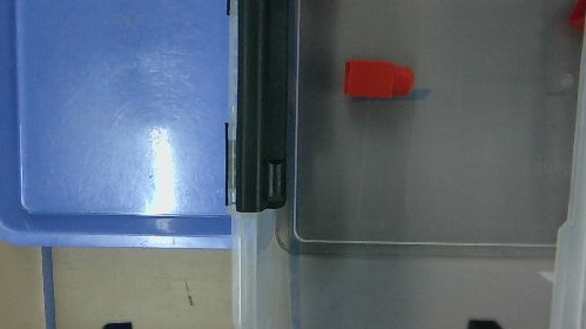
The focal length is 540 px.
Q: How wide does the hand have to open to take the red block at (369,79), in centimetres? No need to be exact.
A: Around 3 centimeters
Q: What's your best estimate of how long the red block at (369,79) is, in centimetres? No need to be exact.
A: Around 6 centimeters
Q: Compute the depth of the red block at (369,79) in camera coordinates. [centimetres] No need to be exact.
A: Around 47 centimeters
